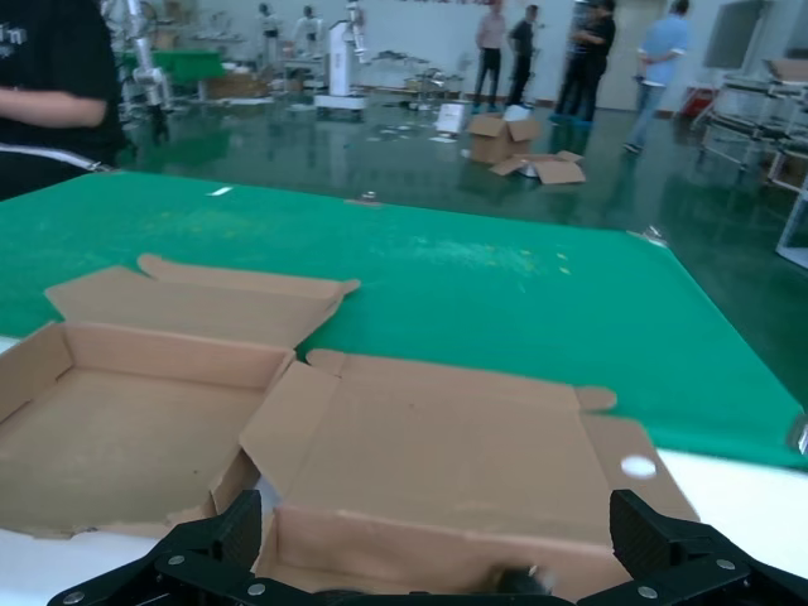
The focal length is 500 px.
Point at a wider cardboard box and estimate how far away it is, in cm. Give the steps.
Pixel: (422, 476)
Edges: (259, 467), (674, 483)
Span in pixels = √((674 − 259)² + (483 − 467)²) = 415 px
Real span ≈ 29.9 cm
Depth = focal length × real span / span in pixels = 500 × 29.9 / 415 = 36.0 cm
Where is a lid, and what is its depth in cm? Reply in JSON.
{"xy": [190, 299], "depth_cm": 58.8}
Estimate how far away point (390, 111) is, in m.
6.250
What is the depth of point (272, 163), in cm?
385.6
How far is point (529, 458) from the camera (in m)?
0.388
